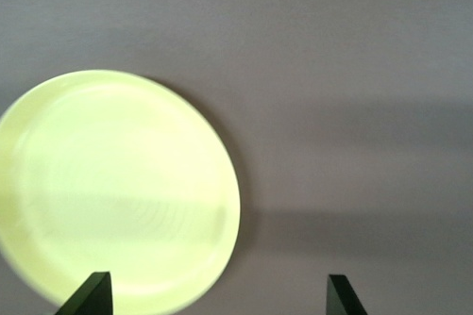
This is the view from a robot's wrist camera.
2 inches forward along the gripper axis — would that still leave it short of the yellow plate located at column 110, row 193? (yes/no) yes
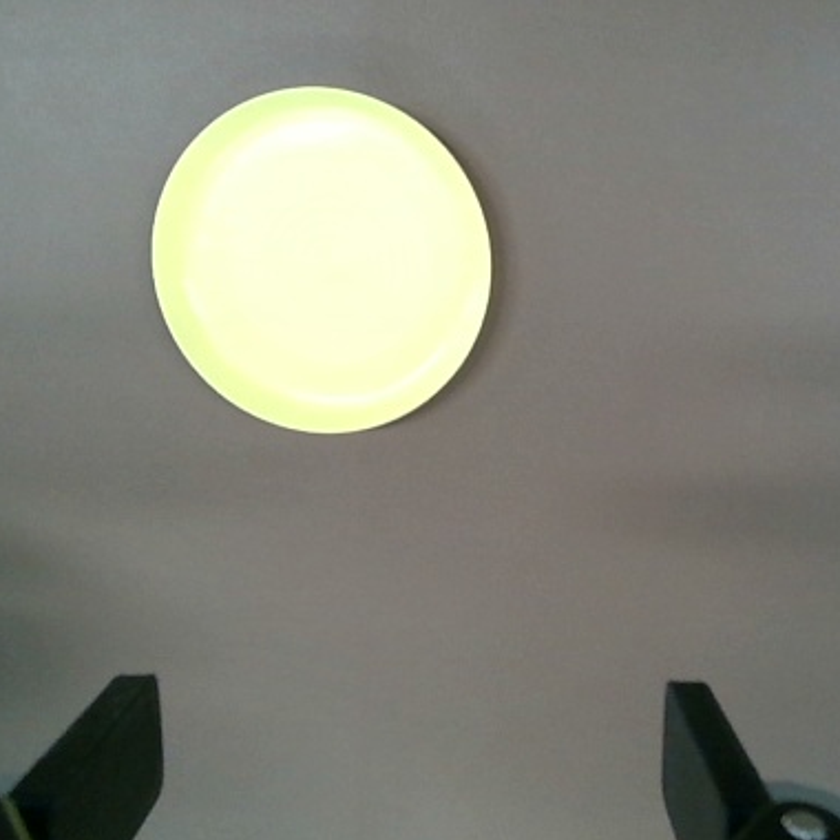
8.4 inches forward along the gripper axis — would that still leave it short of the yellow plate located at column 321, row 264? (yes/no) yes
